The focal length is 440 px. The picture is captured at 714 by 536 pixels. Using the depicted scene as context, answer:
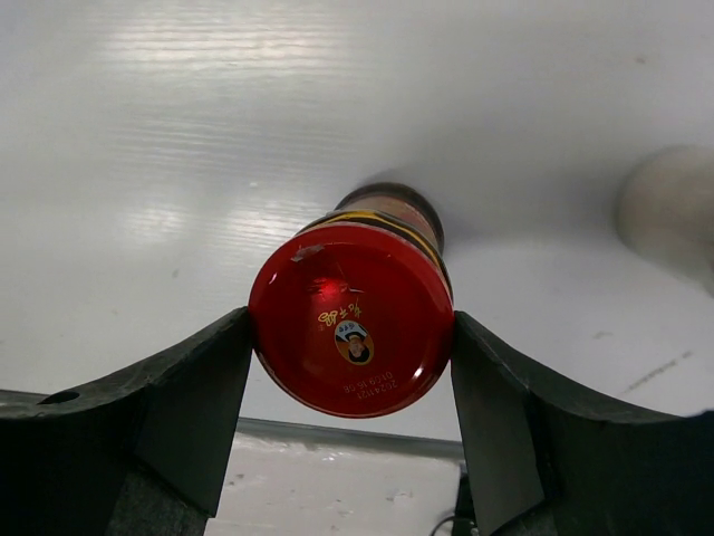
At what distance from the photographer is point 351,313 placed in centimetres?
13.1

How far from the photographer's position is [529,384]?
0.272 feet

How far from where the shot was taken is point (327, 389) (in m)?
0.14

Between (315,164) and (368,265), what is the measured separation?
0.467 ft

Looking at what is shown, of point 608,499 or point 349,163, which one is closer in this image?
point 608,499

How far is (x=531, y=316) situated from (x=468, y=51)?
15.7 centimetres

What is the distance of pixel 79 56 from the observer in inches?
9.73

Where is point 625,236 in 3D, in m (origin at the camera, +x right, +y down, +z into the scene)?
(0.141, -0.016, 0.237)

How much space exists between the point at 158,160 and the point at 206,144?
33 millimetres

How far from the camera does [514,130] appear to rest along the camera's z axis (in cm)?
23.6

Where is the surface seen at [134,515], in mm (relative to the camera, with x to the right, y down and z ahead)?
(-41, 44, 77)

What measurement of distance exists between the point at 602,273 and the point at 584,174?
0.06 metres

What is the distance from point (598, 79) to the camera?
224mm

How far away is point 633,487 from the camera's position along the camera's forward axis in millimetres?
47

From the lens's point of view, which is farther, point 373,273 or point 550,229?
point 550,229

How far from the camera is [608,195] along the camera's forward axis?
0.796 feet

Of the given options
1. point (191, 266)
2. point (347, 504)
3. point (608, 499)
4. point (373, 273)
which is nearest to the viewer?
point (608, 499)

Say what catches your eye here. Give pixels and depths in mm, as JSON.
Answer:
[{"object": "red-lidded jar", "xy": [351, 318], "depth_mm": 132}, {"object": "whitish jar", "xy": [669, 212], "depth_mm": 197}]
